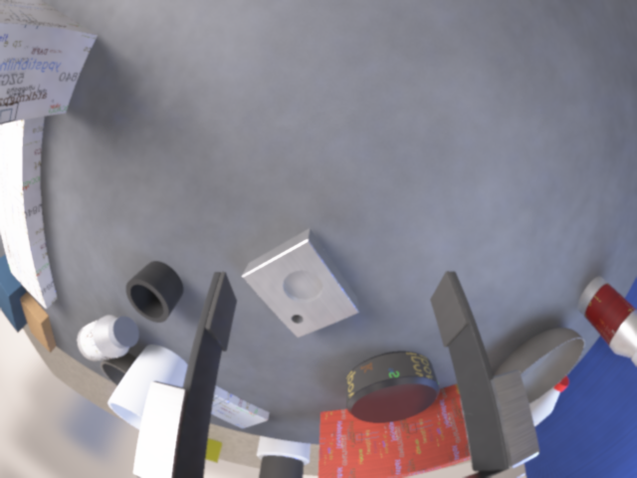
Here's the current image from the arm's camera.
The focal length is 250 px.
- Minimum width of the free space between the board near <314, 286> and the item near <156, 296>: 61 millimetres
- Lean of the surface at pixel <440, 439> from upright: 0 degrees
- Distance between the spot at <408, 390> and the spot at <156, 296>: 219 millimetres
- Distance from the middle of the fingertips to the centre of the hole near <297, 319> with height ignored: 56 millimetres
